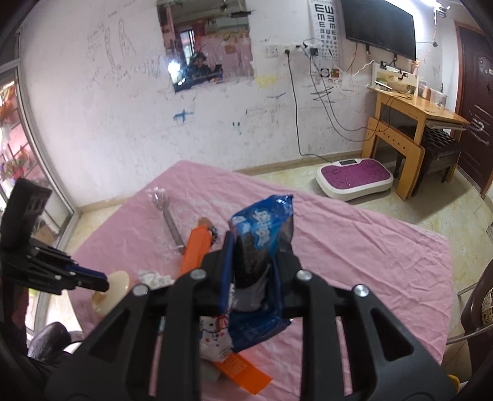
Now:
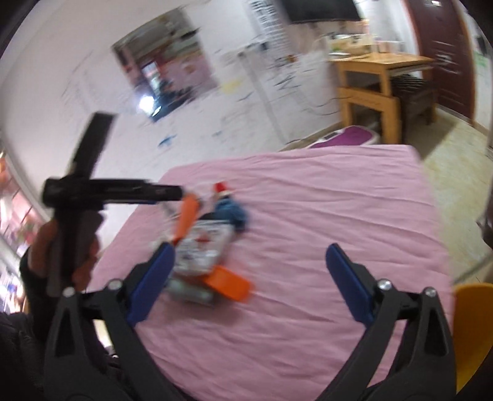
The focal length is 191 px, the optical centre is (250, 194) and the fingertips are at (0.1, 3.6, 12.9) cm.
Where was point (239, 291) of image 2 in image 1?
[257, 384]
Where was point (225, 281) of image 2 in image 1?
[242, 370]
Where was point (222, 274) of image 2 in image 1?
[238, 362]
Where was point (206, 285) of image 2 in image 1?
[216, 365]
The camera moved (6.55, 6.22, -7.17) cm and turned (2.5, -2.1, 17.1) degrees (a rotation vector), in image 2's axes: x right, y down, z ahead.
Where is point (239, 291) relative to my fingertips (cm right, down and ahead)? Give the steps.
Match in image 1: (257, 384)
Lens distortion: too large to triangulate
Depth ≈ 16.0 cm
Right of the camera ≈ -0.9 cm
Down from the camera ≈ 9.0 cm
From the fingertips = (right, down, depth) − fingertips = (-0.9, 9.0, 16.0) − (0.1, 3.6, 12.9) = (-1.0, 5.4, 3.1) cm
Would closing now pinch that exact spot? no
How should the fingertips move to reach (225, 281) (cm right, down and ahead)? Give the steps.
Match in image 1: (242, 370)
Lens distortion: too large to triangulate
Depth ≈ 17.0 cm
Right of the camera ≈ -2.4 cm
Down from the camera ≈ 8.4 cm
From the fingertips = (right, down, depth) − fingertips = (-2.4, 8.4, 17.0) − (0.1, 3.6, 12.9) = (-2.5, 4.8, 4.1) cm
Would closing now pinch that exact spot? no
